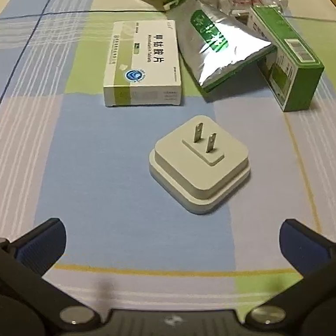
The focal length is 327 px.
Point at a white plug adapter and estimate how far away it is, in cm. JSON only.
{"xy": [199, 168], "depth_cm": 23.2}
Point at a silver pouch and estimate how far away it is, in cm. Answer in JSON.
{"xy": [219, 44], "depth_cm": 31.4}
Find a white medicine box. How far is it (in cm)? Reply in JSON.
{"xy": [143, 65], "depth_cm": 30.6}
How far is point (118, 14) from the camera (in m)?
0.411
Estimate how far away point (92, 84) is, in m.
0.324
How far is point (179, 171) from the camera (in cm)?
23.0
